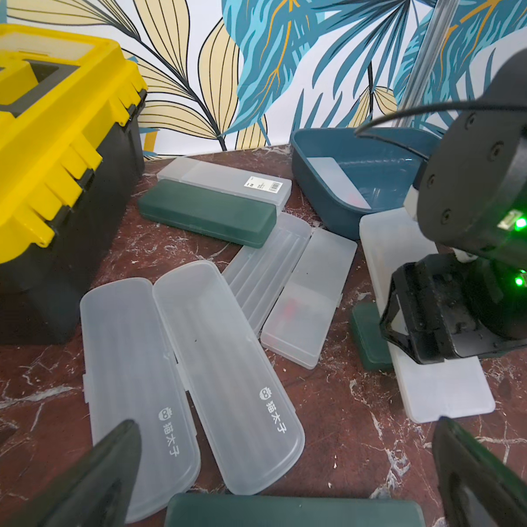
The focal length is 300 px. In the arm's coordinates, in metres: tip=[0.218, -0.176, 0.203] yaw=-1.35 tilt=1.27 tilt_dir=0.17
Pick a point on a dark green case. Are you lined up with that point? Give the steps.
Dark green case: pixel (293, 510)
Going straight down, the gripper lands at: (241, 516)
Gap right in the image ≈ 0.039 m
Gap up in the image ≈ 0.005 m
Image right, in the arm's axes = (cos(yaw), sin(yaw)) = (cos(-1.35), sin(-1.35)) = (0.219, -0.976)
Image up, in the arm's axes = (-sin(yaw), cos(yaw)) = (0.976, 0.219)
Move = gap right × image right + gap up × image up = 0.039 × (0.219, -0.976) + 0.005 × (0.976, 0.219) = (0.013, -0.037) m
Target = tip + move = (0.218, -0.176) + (0.013, -0.037) = (0.231, -0.213) m
Length of the move = √(0.013² + (-0.037)²) = 0.039 m
Lined up (within 0.02 m)? 0.039 ≥ 0.02, so no
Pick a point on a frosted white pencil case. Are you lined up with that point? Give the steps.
Frosted white pencil case: pixel (445, 391)
Going straight down, the gripper lands at: (241, 516)
Gap right in the image ≈ 0.139 m
Gap up in the image ≈ 0.062 m
Image right, in the arm's axes = (cos(yaw), sin(yaw)) = (cos(-1.35), sin(-1.35)) = (0.219, -0.976)
Image up, in the arm's axes = (-sin(yaw), cos(yaw)) = (0.976, 0.219)
Move = gap right × image right + gap up × image up = 0.139 × (0.219, -0.976) + 0.062 × (0.976, 0.219) = (0.091, -0.122) m
Target = tip + move = (0.218, -0.176) + (0.091, -0.122) = (0.309, -0.298) m
Length of the move = √(0.091² + (-0.122)²) = 0.152 m
Lined up (within 0.02 m)? 0.152 ≥ 0.02, so no
